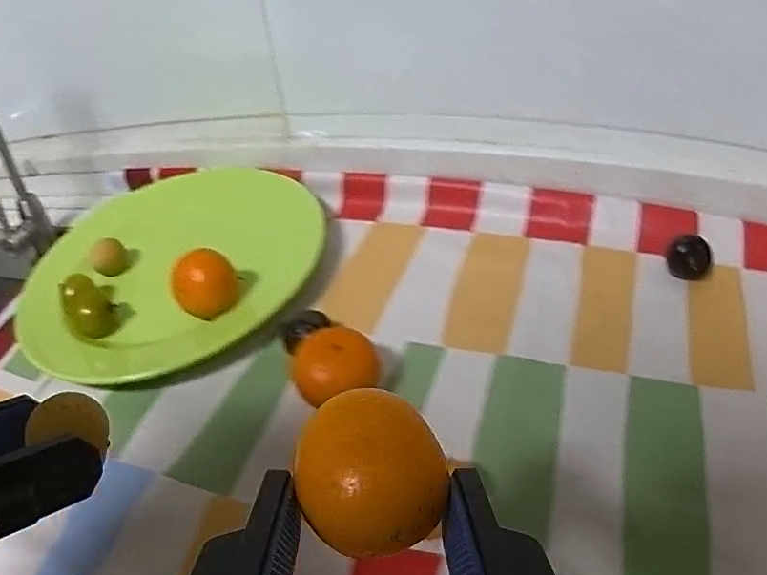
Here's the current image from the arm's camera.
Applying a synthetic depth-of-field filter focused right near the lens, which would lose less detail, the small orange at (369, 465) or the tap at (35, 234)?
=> the small orange
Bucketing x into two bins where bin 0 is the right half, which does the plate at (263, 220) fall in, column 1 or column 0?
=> column 1
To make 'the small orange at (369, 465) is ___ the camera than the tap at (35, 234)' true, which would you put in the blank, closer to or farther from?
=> closer to
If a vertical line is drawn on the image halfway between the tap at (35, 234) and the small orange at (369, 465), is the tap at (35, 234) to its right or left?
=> left
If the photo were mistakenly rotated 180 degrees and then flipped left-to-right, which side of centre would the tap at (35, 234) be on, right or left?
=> left
